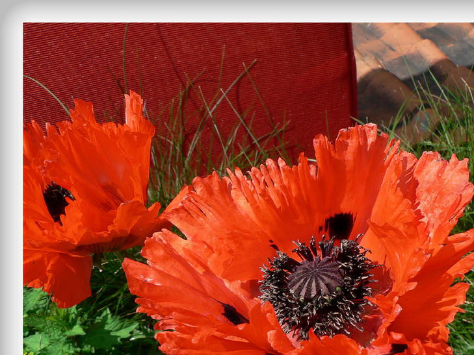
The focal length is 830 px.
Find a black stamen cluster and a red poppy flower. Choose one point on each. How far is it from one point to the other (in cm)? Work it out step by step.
Black stamen cluster: pixel (319, 287), depth: about 31.9 cm
Red poppy flower: pixel (318, 283), depth: about 32.0 cm
Offset across the image: about 0.2 cm
Depth offset = 32.0 - 31.9 = 0.1 cm
Total distance = sqrt(offset across the image^2 + depth offset^2) = sqrt(0.2^2 + 0.1^2) = 0.2 cm
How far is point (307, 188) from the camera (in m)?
0.336
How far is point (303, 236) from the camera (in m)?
0.351
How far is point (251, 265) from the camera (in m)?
0.336
